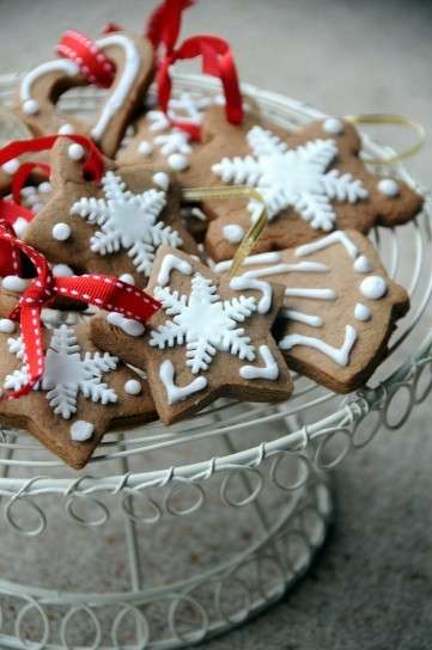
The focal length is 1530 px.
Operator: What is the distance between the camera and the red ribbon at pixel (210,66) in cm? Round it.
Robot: I'd estimate 57 cm.
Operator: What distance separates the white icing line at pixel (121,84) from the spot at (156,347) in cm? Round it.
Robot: It comes to 12 cm.
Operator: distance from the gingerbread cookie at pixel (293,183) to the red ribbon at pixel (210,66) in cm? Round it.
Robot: ~6 cm
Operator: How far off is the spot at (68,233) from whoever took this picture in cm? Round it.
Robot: The camera is 51 cm from the spot at (68,233).
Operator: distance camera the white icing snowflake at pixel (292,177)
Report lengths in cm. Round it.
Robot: About 55 cm.
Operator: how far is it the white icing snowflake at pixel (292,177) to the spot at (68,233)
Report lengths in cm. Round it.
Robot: Somewhere around 9 cm.
